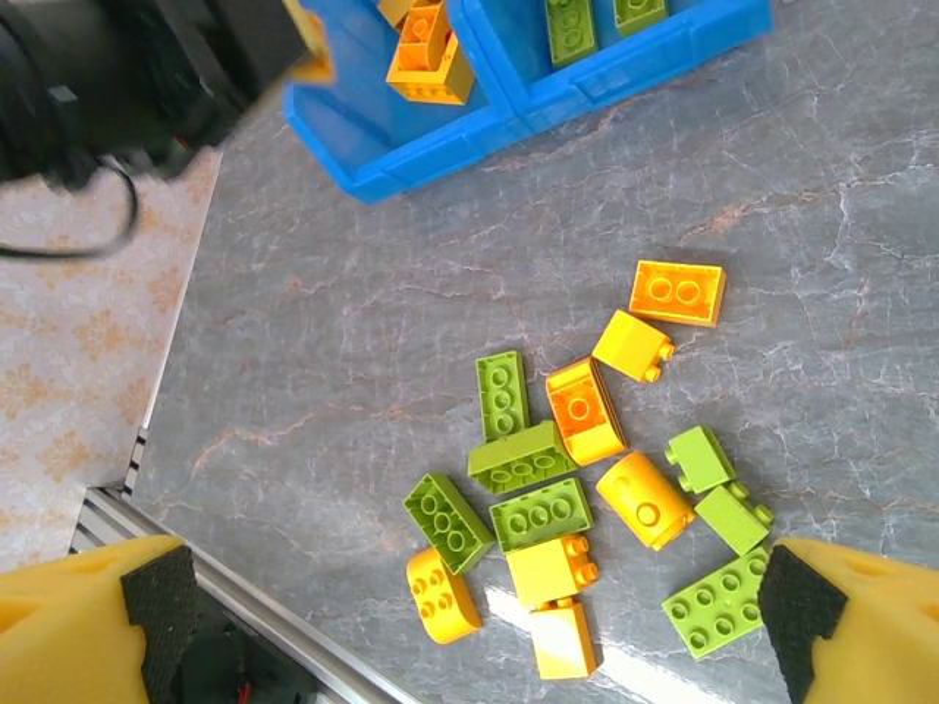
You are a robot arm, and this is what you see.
If you ran np.fliplr on the photo, which side would the orange block located at (634,487) appear on, right or left? Answer in JSON.
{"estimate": "left"}
From the camera's view, the lime green lego located at (448,521) is on which side of the orange block located at (634,487): right or left? Answer in JSON.
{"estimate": "left"}
